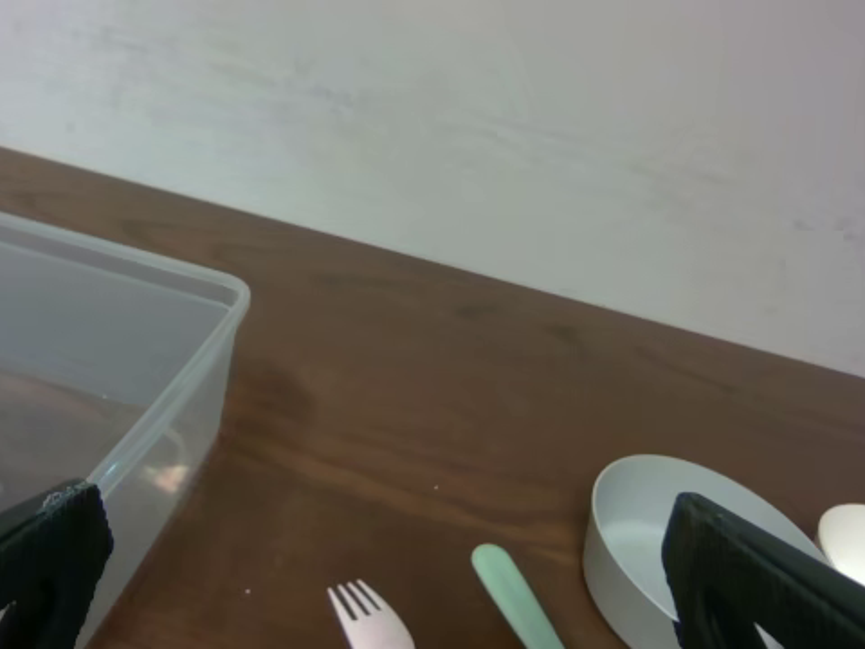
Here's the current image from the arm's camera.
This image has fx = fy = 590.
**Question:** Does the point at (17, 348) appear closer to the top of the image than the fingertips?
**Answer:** Yes

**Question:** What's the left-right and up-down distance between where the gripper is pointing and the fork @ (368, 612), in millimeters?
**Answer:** Left by 4 mm, down by 155 mm

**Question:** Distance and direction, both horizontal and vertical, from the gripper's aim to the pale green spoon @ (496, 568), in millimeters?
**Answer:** Right by 60 mm, down by 166 mm

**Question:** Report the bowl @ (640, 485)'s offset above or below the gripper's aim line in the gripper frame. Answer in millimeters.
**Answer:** Down by 155 mm

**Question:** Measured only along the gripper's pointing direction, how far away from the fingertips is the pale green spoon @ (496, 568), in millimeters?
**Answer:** Roughly 147 mm

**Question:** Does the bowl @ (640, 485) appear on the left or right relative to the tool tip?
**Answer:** Right

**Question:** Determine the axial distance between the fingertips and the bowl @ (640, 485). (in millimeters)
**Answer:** Roughly 197 mm

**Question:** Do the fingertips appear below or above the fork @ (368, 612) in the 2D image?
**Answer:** Above

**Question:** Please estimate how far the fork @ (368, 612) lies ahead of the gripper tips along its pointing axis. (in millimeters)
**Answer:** Roughly 112 mm

